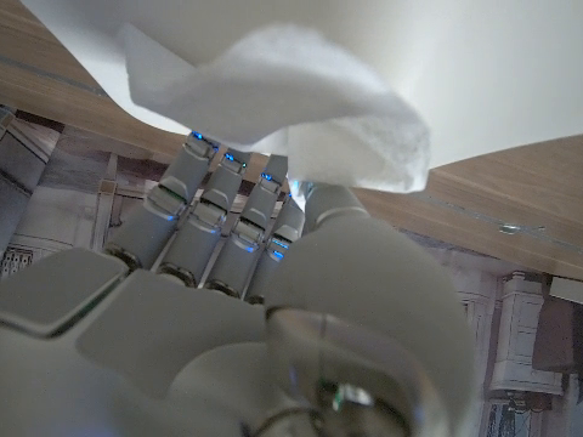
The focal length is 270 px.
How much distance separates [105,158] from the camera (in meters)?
0.501

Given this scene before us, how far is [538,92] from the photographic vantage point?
0.101m

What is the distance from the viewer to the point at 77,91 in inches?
10.47

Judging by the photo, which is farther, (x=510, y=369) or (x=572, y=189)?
(x=510, y=369)

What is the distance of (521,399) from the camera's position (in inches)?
28.07

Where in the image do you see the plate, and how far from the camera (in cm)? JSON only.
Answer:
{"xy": [514, 61], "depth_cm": 9.3}

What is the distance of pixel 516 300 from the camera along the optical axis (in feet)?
2.370

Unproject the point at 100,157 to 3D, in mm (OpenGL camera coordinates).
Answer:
(-379, 112, -500)

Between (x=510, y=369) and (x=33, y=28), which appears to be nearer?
(x=33, y=28)

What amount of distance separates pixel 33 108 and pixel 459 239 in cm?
79.9

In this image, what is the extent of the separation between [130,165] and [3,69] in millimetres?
258

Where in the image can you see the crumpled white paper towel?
[284,90]

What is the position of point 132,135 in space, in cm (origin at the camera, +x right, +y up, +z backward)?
(-25.5, 12.3, -41.2)

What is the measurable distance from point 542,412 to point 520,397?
0.069 metres

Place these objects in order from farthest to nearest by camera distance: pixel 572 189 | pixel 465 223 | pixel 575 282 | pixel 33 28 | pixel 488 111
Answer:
1. pixel 575 282
2. pixel 465 223
3. pixel 572 189
4. pixel 33 28
5. pixel 488 111

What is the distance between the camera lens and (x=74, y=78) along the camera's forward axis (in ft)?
0.772

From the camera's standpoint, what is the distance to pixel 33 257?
1.493ft

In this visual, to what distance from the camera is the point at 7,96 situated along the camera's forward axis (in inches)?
14.64

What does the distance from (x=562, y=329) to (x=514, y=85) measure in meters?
0.928
